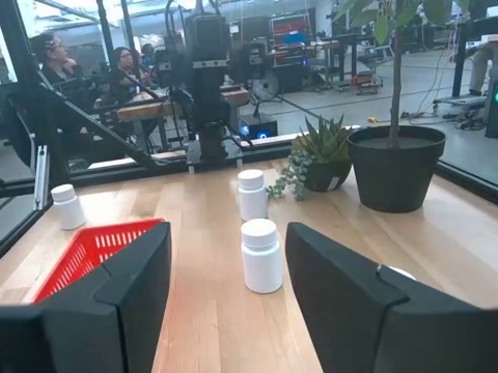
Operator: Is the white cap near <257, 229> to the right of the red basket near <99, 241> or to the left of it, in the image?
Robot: right
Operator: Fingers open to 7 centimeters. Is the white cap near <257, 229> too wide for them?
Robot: no
